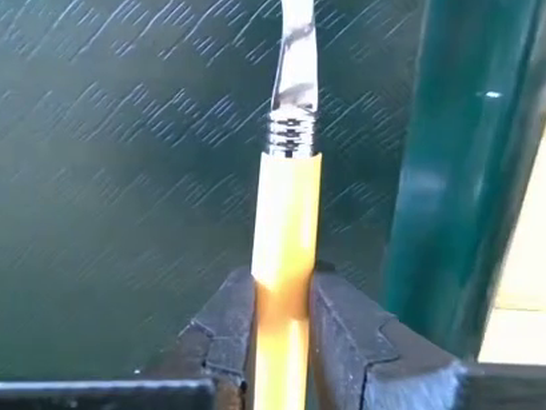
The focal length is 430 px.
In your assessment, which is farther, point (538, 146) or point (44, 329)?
point (44, 329)

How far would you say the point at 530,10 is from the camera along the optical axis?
0.090 meters

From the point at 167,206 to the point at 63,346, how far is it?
6.8 centimetres

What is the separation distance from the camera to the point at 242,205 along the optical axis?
124mm

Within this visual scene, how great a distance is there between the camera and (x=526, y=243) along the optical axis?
0.130 metres

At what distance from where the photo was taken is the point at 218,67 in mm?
109

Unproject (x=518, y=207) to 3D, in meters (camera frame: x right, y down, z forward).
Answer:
(0.059, 0.001, 0.109)

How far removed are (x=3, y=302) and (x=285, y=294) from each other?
103 millimetres

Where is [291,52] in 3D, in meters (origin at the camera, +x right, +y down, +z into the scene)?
(0.004, -0.032, 0.091)

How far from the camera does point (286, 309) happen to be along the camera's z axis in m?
0.097

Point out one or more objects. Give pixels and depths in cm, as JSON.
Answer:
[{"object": "spoon", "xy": [287, 170], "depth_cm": 9.3}]

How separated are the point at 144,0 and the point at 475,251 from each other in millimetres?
102

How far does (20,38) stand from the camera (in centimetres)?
10.6

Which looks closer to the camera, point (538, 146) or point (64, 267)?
point (538, 146)

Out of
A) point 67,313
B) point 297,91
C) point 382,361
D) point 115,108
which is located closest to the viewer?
point 382,361

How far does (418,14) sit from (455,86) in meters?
0.019

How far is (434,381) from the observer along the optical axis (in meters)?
0.048

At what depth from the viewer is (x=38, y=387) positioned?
0.106ft
